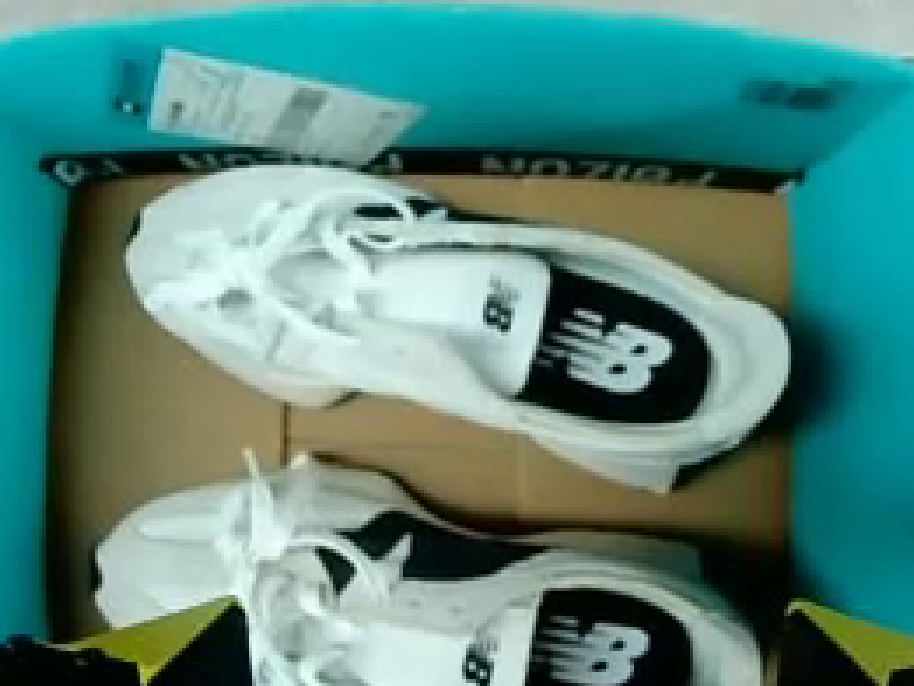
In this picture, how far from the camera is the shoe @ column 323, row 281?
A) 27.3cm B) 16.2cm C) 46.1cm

A

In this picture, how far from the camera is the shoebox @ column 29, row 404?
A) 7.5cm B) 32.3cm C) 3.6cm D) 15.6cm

B

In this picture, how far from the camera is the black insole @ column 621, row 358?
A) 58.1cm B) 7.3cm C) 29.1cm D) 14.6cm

C

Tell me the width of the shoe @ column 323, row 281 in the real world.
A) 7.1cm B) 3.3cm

A

